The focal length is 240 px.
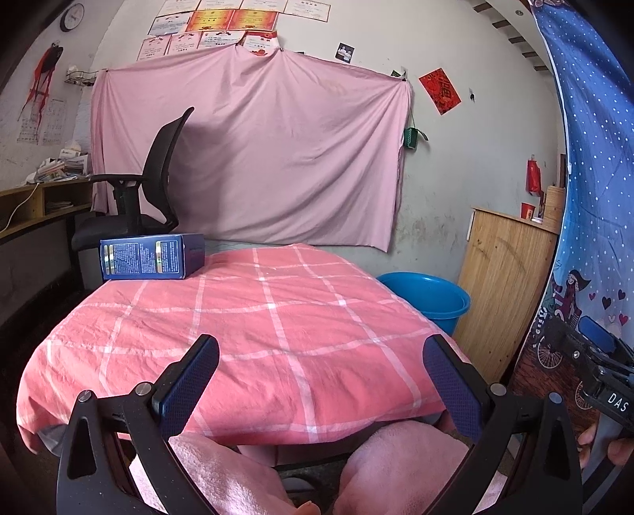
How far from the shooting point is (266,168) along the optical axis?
1.18 metres

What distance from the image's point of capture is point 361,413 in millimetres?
191

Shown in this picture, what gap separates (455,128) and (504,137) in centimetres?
79.4

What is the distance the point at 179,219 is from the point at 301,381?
1.23 m

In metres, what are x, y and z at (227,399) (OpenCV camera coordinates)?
(-0.078, 0.114, 0.177)

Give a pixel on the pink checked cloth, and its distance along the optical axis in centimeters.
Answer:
(277, 336), 27.6 centimeters

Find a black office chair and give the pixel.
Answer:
(147, 198)

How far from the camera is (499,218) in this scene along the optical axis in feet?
2.34

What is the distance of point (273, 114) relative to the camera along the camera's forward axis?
1.10 meters

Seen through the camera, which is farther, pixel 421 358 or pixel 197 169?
pixel 197 169

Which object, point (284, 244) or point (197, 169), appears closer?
point (197, 169)

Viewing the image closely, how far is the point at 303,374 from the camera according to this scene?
0.691 feet

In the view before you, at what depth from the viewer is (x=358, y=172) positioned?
1301mm

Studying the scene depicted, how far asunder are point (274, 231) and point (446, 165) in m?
1.33

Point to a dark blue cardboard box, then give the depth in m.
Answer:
[152, 256], 0.344 m

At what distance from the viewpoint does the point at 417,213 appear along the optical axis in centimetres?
156.6

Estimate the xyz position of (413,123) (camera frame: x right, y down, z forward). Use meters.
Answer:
(0.643, -0.965, 1.337)

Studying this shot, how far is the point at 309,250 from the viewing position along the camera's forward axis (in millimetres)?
621

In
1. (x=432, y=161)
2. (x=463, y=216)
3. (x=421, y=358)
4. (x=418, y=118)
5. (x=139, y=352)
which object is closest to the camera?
(x=139, y=352)

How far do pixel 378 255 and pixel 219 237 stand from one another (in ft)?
3.30
